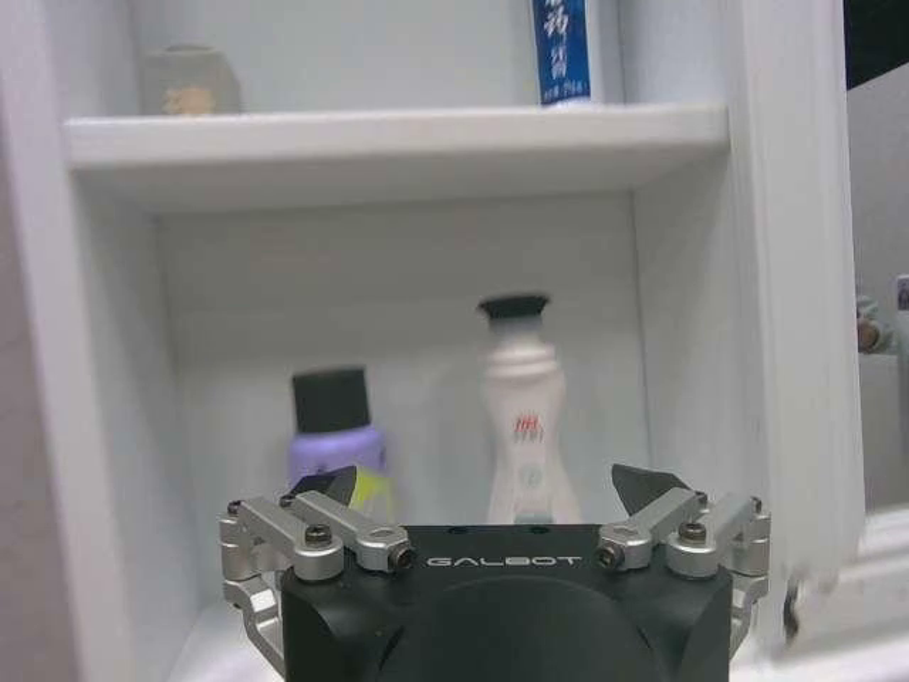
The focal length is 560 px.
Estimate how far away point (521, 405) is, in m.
0.27
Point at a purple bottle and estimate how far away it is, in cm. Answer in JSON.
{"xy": [335, 434], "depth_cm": 24.9}
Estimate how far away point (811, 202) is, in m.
0.23
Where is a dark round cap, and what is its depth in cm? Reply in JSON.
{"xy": [330, 397], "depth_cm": 25.0}
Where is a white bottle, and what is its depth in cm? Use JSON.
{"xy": [526, 380], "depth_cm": 26.8}
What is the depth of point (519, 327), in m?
0.27
